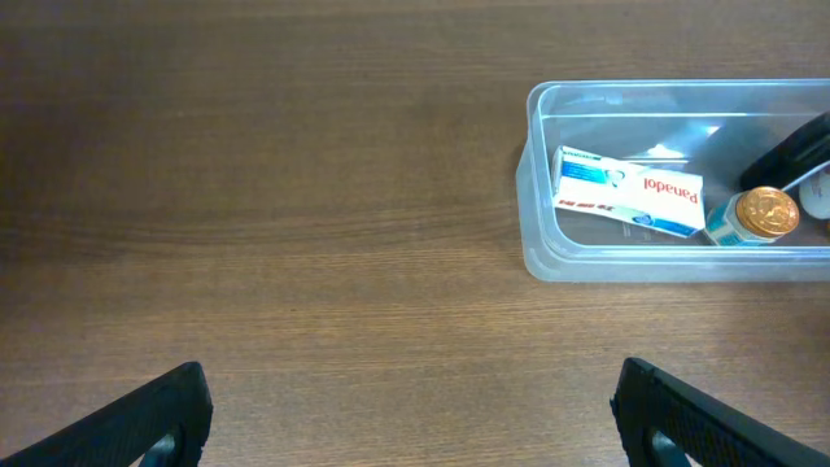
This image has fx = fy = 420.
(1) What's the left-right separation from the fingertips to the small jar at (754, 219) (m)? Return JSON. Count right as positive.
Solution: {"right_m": 0.254}
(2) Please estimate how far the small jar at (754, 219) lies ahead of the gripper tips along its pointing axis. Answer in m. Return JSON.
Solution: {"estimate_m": 0.215}
